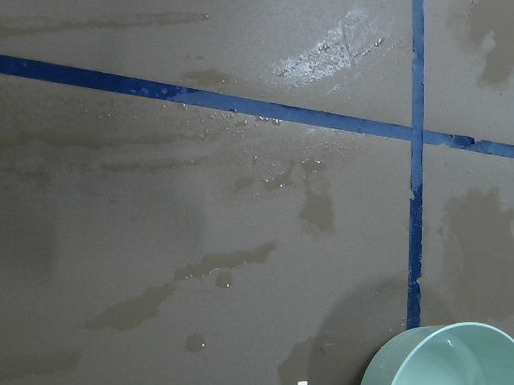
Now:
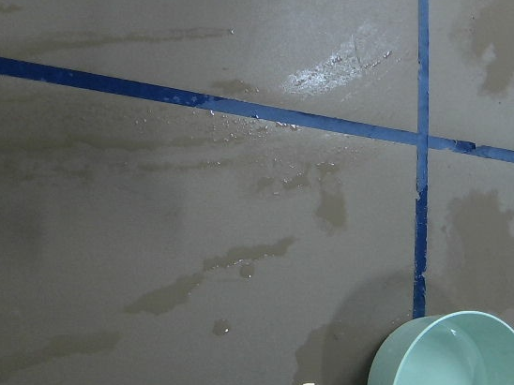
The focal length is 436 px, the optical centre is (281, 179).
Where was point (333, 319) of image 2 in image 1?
[320, 331]
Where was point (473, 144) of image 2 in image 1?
[471, 139]
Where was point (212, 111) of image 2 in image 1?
[185, 105]
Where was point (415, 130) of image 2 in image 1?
[409, 124]
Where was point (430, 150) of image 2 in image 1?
[426, 145]
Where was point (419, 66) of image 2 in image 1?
[414, 55]
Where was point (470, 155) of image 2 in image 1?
[468, 150]
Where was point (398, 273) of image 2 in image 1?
[390, 279]
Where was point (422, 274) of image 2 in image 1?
[417, 281]
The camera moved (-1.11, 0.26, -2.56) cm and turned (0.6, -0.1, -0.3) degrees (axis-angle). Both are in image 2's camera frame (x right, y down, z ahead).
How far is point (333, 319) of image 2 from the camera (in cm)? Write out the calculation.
Match in image 1: (320, 331)
Lens distortion: small
Without the rotation = (320, 331) rotated by (-0.6, 0.1, 0.3) degrees = (320, 336)
Parallax in y = 336 - 319 = 17 px
Pixels from centre = 336 - 179 = 157 px
Depth = (focal length * move down - pixels from centre * move ahead) / parallax = (436 * 0.26 - 157 * (-2.56)) / 17 = (113.36 - (-401.92)) / 17 = 515.28 / 17 = 30.3 cm
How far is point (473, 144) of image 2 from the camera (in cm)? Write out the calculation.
Match in image 1: (471, 139)
Lens distortion: small
Without the rotation = (471, 139) rotated by (-0.6, 0.1, 0.3) degrees = (472, 145)
Parallax in x = 472 - 473 = -1 px, too small to triangulate
Depth by eye ~ 35.3 cm
